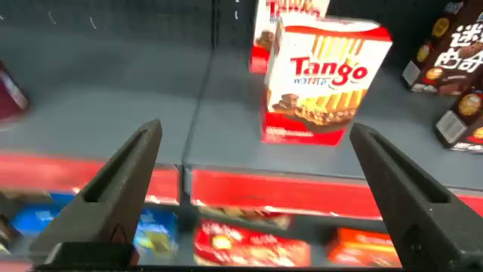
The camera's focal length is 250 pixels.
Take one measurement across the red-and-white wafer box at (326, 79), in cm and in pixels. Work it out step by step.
Actual size ≈ 13.7 cm
Opposite edges: (320, 143), (332, 18)
Size in the image = √((332 − 320)² + (143 − 18)²) = 126 px
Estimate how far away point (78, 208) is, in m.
0.072
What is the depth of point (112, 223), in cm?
7.3
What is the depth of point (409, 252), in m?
0.081
